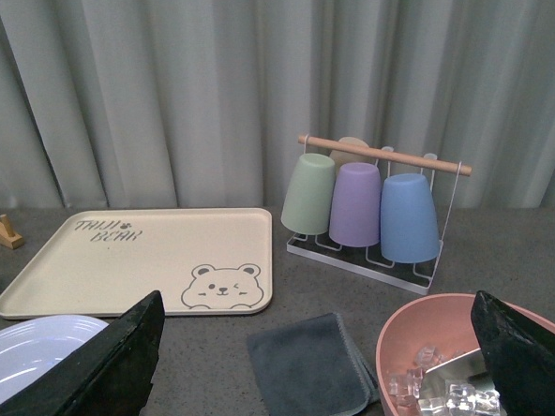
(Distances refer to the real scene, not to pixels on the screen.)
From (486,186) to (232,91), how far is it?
0.54m

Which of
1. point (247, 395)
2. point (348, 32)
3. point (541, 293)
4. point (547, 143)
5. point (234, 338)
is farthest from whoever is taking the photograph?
point (547, 143)

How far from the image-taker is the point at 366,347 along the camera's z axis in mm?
451

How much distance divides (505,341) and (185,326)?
1.495ft

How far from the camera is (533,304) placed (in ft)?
1.70

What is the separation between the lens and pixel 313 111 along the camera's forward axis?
677mm

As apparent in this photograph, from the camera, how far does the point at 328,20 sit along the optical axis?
62.9 cm

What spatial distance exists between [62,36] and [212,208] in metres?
0.39

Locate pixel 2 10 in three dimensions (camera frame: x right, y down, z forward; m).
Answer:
(-0.419, -0.301, 0.575)

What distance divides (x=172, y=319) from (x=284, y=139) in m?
0.39

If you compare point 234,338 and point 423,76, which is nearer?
point 234,338

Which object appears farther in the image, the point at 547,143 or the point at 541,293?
the point at 547,143

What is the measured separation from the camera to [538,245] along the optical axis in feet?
2.11

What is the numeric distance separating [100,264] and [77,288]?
5.8 centimetres

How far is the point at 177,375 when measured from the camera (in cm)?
42.2

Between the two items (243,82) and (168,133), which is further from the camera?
(168,133)

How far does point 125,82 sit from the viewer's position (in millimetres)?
636

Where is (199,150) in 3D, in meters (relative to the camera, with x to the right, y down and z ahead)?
(-0.147, -0.108, 0.706)

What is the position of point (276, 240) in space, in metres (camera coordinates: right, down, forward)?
(-0.003, 0.057, 0.661)

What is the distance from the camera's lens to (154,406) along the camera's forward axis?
0.39 m

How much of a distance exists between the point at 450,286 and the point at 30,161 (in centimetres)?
78.1

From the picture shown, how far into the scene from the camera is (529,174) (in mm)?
744

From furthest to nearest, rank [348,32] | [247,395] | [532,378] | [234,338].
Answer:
[348,32], [234,338], [247,395], [532,378]
